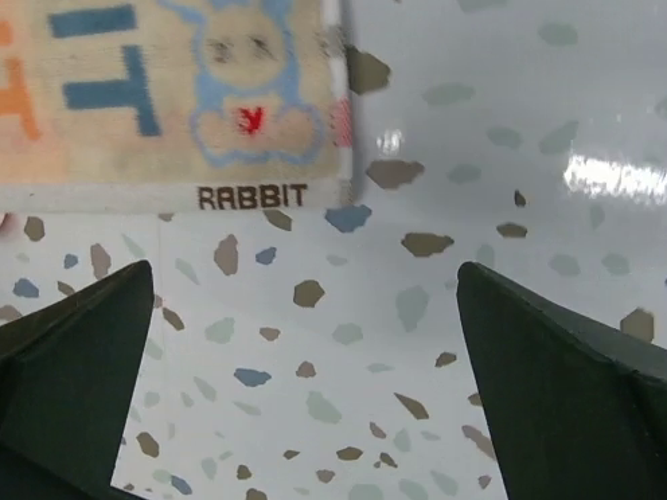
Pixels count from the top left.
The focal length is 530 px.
the towel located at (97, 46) lateral displacement from the jaws - 82 millimetres to the left
